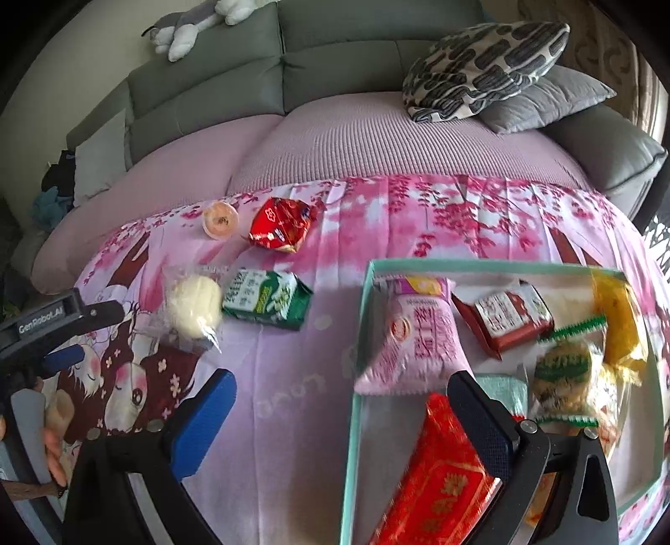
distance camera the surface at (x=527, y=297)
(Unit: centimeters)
16.0 cm
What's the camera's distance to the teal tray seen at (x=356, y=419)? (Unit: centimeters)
14.0 cm
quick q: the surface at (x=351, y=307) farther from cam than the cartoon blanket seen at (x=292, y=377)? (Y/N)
Y
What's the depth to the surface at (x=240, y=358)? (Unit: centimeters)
19.6 cm
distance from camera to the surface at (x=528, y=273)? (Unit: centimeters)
18.2 cm
